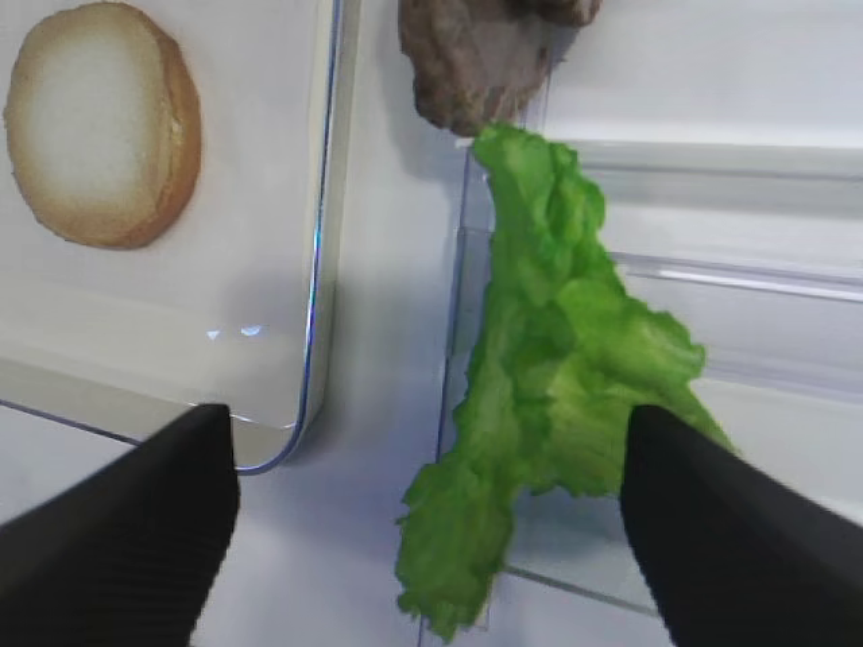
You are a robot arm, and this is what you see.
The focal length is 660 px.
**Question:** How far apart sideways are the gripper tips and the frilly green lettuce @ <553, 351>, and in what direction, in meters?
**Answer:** I'd say 0.025 m to the right.

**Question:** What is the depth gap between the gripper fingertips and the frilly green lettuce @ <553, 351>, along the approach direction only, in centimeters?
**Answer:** The frilly green lettuce @ <553, 351>: 1.7 cm.

